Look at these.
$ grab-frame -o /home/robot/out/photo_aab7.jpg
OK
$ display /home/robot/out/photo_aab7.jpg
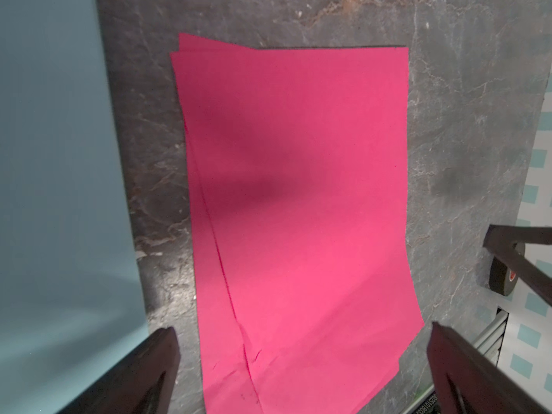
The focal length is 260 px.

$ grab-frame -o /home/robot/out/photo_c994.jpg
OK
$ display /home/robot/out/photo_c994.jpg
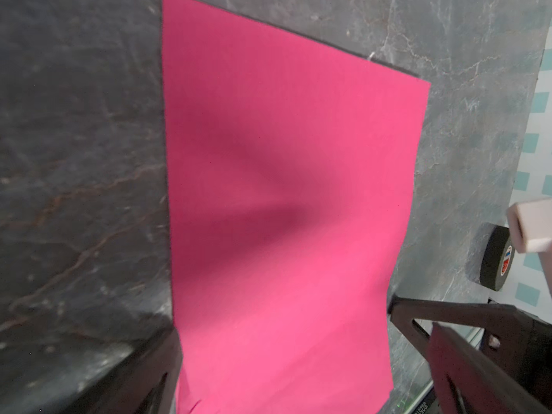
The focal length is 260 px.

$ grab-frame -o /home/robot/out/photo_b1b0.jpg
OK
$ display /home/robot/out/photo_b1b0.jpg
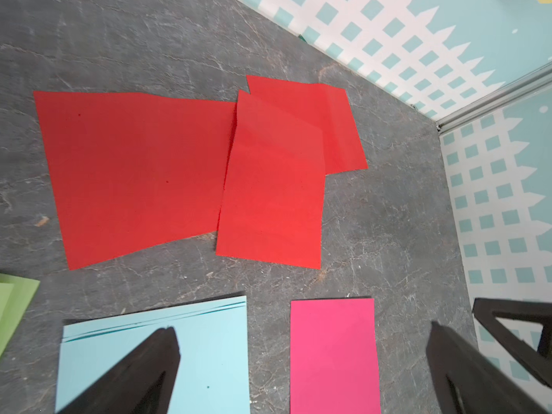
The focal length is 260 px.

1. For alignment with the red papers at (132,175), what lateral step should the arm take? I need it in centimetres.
left: 16.1
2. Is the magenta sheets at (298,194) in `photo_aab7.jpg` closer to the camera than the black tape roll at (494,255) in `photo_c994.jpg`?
Yep.
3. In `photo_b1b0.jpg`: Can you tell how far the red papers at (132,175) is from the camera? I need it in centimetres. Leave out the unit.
25.2
